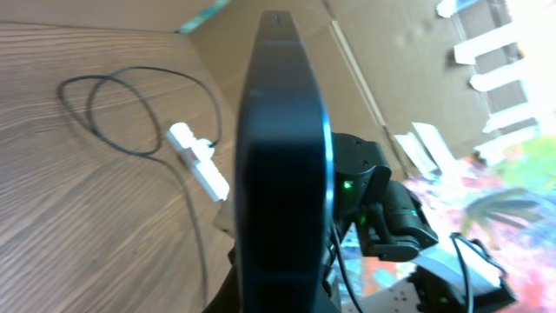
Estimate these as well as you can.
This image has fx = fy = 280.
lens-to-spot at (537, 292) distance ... 109.9 cm.
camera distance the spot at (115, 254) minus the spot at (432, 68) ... -45.4 cm.
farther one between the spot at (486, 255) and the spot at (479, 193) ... The spot at (479, 193).
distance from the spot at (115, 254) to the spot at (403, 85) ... 89.3 cm.
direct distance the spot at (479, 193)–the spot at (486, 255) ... 74.0 cm.
